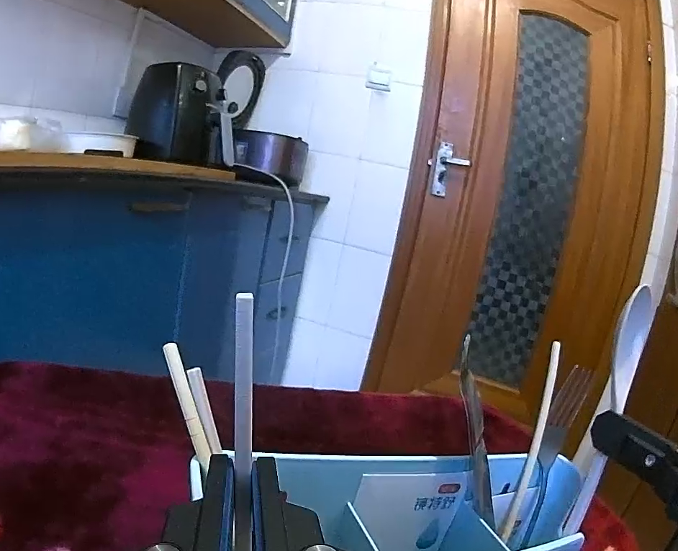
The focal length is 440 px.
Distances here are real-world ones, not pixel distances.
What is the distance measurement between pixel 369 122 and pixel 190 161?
67.0 centimetres

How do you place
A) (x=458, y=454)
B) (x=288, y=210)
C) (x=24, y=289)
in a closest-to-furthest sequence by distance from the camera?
(x=458, y=454) → (x=24, y=289) → (x=288, y=210)

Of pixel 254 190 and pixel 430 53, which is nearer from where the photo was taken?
pixel 254 190

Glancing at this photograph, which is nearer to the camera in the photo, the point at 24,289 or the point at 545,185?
the point at 24,289

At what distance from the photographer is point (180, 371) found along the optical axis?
0.137 meters

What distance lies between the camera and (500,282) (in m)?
1.407

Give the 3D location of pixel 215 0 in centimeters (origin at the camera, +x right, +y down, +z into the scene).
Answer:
(-29.2, -79.2, 104.8)

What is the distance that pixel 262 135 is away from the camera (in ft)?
4.229

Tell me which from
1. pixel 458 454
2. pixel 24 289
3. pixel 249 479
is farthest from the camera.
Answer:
pixel 24 289

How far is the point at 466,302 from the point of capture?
4.705ft

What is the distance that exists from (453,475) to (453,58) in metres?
1.458

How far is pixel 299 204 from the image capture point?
1.363m

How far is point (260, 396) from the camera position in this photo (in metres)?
0.414

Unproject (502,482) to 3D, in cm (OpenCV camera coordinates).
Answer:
(8.8, 9.8, 19.7)

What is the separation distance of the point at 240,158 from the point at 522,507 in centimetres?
124.9

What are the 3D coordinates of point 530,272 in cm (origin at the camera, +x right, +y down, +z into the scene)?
(64.0, -3.1, 138.3)

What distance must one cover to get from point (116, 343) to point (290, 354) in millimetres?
1009

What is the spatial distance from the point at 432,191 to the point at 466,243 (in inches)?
7.70

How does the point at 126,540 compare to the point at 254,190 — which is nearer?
the point at 126,540

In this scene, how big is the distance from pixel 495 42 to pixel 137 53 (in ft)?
3.725

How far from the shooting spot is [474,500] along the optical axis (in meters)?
0.175

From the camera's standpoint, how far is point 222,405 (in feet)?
1.233

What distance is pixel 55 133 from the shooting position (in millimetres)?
748
